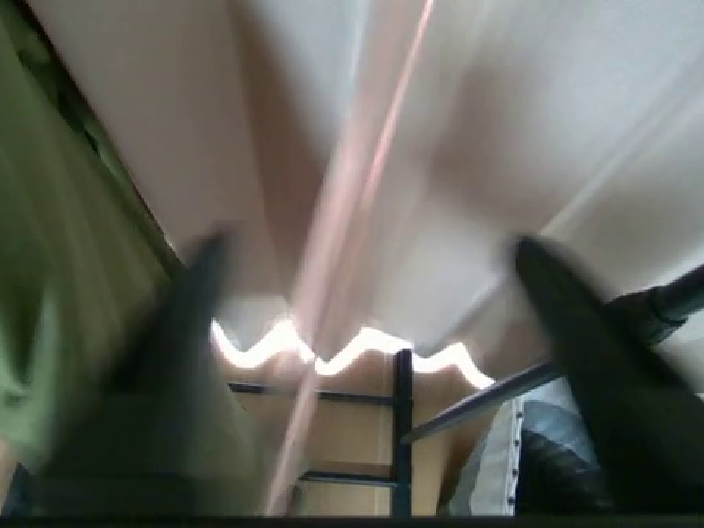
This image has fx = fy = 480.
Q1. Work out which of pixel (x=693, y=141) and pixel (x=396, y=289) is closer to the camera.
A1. Pixel (x=693, y=141).

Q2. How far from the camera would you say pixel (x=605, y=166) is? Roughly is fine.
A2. 20 inches.

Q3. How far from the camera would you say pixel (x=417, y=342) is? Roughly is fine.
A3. 44 inches.

